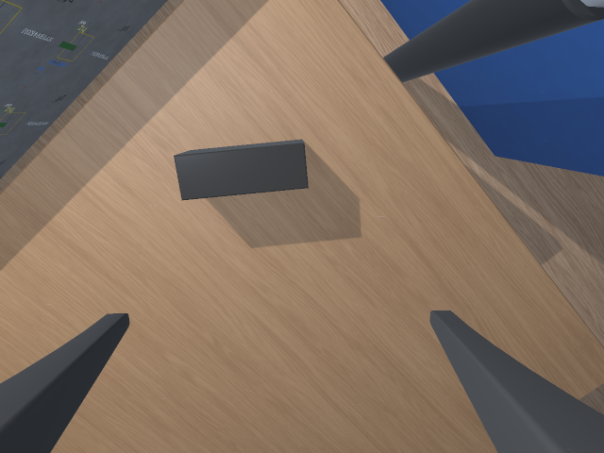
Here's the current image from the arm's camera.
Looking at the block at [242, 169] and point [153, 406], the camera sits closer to the block at [242, 169].
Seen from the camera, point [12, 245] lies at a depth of 46 cm.
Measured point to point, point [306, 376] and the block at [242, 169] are 30 cm apart.
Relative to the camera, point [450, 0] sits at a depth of 87 cm.
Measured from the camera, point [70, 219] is 45 cm away.
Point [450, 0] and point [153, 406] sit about 99 cm from each other.
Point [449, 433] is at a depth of 55 cm.
